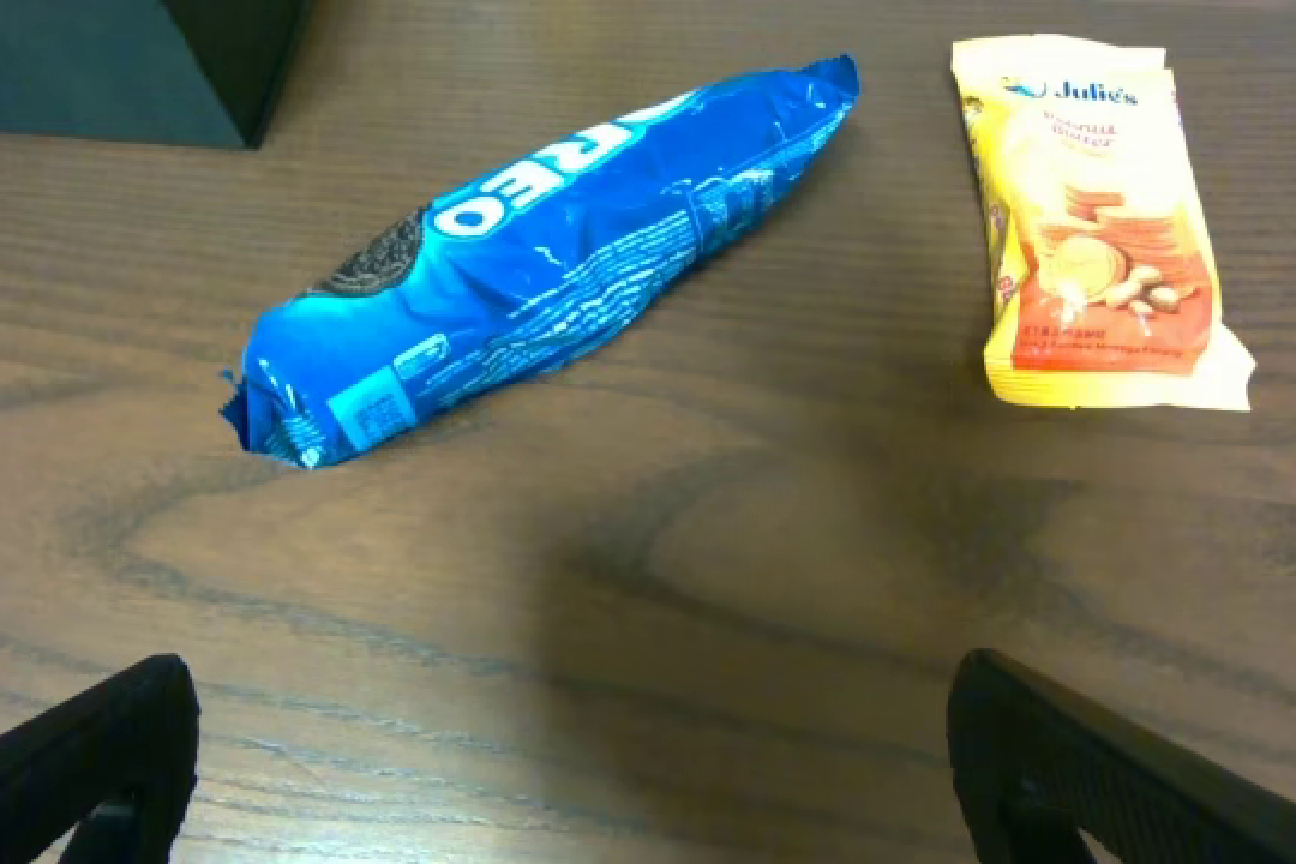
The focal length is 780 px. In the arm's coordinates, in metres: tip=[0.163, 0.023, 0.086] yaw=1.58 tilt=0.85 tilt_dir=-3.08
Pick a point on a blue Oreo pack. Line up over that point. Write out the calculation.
Blue Oreo pack: pixel (498, 286)
Spot straight below the gripper: (584, 744)
Offset right in the image ~ -0.020 m
Offset up in the image ~ 0.103 m
Image right, in the arm's axes = (cos(yaw), sin(yaw)) = (cos(1.58), sin(1.58)) = (-0.009, 1.000)
Image up, in the arm's axes = (-sin(yaw), cos(yaw)) = (-1.000, -0.009)
Move = offset right * image right + offset up * image up = -0.020 * (-0.009, 1.000) + 0.103 * (-1.000, -0.009) = (-0.103, -0.021) m
Goal = tip + move = (0.163, 0.023) + (-0.103, -0.021) = (0.060, 0.002) m
Distance to move = sqrt((-0.103)**2 + (-0.021)**2) = 0.105 m
Lined up before moving (within 0.02 m)? 0.105 >= 0.02, so no
